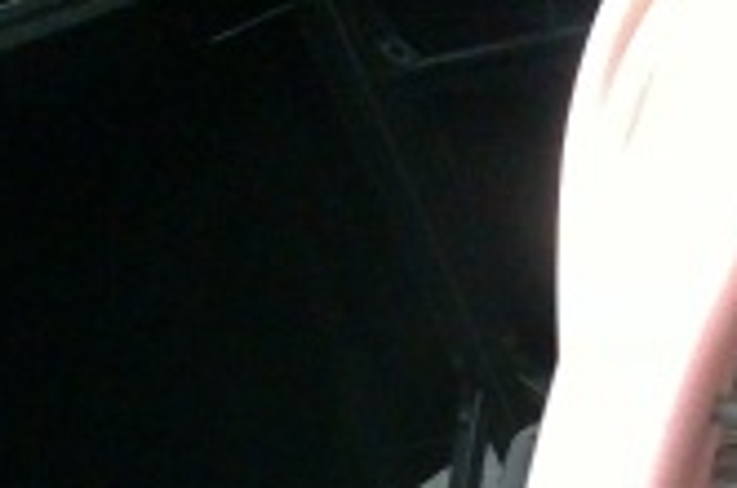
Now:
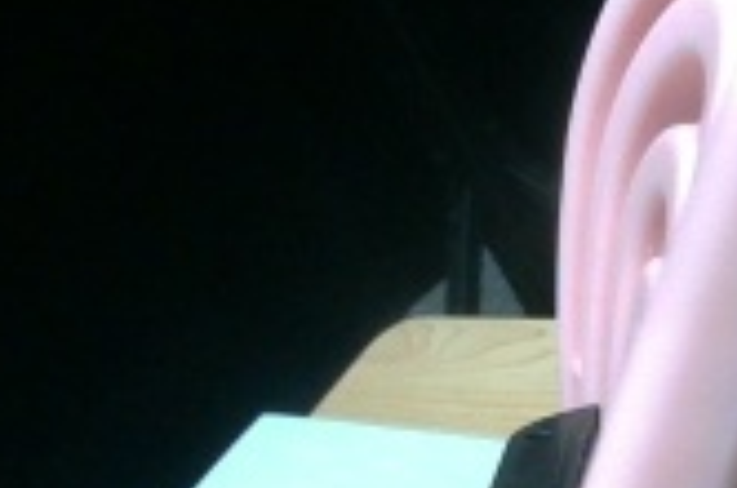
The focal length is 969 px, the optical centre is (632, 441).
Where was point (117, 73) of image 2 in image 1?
[184, 276]
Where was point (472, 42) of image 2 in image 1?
[501, 267]
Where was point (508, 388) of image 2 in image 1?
out of view
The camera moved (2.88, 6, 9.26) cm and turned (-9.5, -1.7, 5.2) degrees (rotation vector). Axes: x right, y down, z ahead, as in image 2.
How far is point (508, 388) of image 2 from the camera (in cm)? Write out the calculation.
Match in image 1: out of view, so can't triangulate
Depth by eye ≈ 44.7 cm
